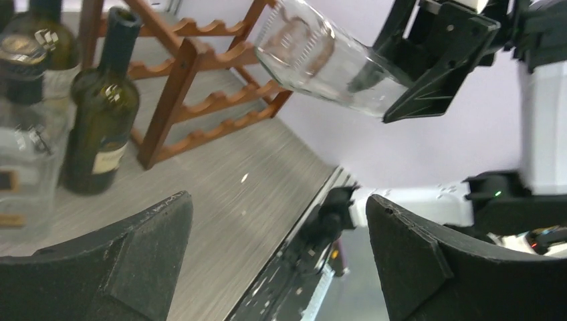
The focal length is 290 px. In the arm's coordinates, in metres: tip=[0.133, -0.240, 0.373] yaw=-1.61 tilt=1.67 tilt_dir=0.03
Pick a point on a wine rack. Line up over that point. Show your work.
Wine rack: pixel (195, 58)
Spot straight below the gripper: below the picture
Gap right in the picture ≈ -0.071 m
Gap up in the picture ≈ 0.261 m
Picture right, in the arm's axes = (cos(yaw), sin(yaw)) = (cos(-1.61), sin(-1.61)) = (-0.039, -0.999)
Picture up, in the arm's axes = (-sin(yaw), cos(yaw)) = (0.999, -0.039)
Move = gap right · picture right + gap up · picture up = -0.071 · (-0.039, -0.999) + 0.261 · (0.999, -0.039) = (0.264, 0.061) m
Target = tip + move = (0.133, -0.240) + (0.264, 0.061) = (0.397, -0.179) m
Distance to move = √(0.264² + 0.061²) = 0.271 m
Lined up before the move (within 0.02 m)? 0.271 ≥ 0.02, so no
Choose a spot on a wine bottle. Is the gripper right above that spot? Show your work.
Wine bottle: pixel (105, 95)
Spot straight below the gripper: below the picture
Gap right in the picture ≈ -0.142 m
Gap up in the picture ≈ 0.192 m
Picture right, in the arm's axes = (cos(yaw), sin(yaw)) = (cos(-1.61), sin(-1.61)) = (-0.039, -0.999)
Picture up, in the arm's axes = (-sin(yaw), cos(yaw)) = (0.999, -0.039)
Move = gap right · picture right + gap up · picture up = -0.142 · (-0.039, -0.999) + 0.192 · (0.999, -0.039) = (0.197, 0.134) m
Target = tip + move = (0.133, -0.240) + (0.197, 0.134) = (0.330, -0.106) m
Distance to move = √(0.197² + 0.134²) = 0.238 m
Lined up (within 0.02 m)? 0.238 ≥ 0.02, so no
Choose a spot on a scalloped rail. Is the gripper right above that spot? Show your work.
Scalloped rail: pixel (217, 101)
Spot straight below the gripper: below the picture
Gap right in the picture ≈ -0.012 m
Gap up in the picture ≈ 0.360 m
Picture right, in the arm's axes = (cos(yaw), sin(yaw)) = (cos(-1.61), sin(-1.61)) = (-0.039, -0.999)
Picture up, in the arm's axes = (-sin(yaw), cos(yaw)) = (0.999, -0.039)
Move = gap right · picture right + gap up · picture up = -0.012 · (-0.039, -0.999) + 0.360 · (0.999, -0.039) = (0.360, -0.002) m
Target = tip + move = (0.133, -0.240) + (0.360, -0.002) = (0.493, -0.242) m
Distance to move = √(0.360² + (-0.002)²) = 0.360 m
Lined up (within 0.02 m)? 0.360 ≥ 0.02, so no
